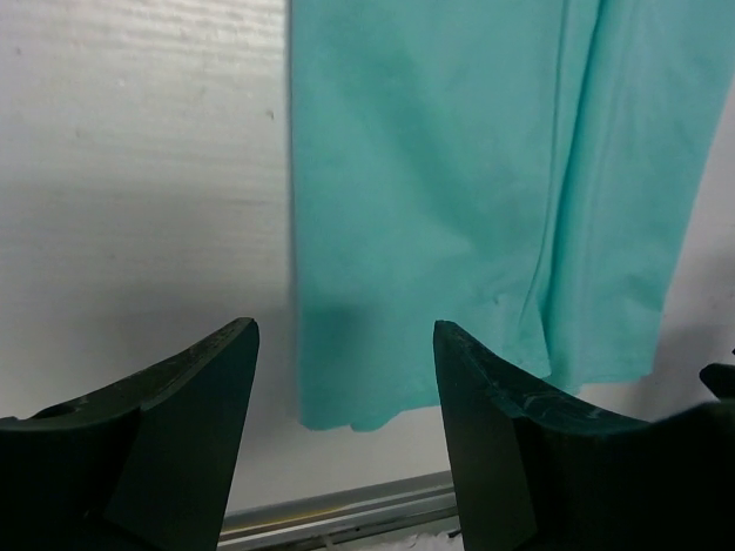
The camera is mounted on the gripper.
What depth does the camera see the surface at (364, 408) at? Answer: roughly 22.8 cm
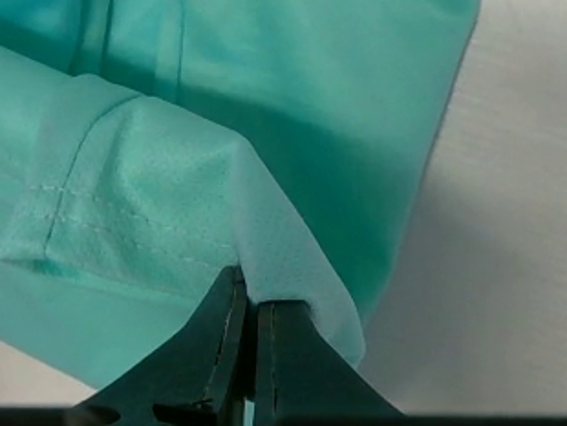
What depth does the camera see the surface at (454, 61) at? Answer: roughly 20.9 cm
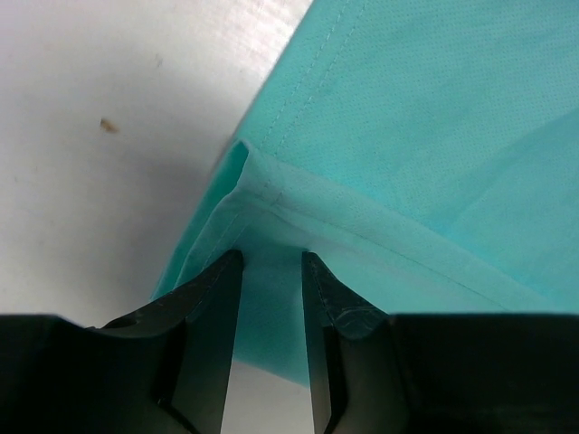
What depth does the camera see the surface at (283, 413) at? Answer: roughly 18.3 cm
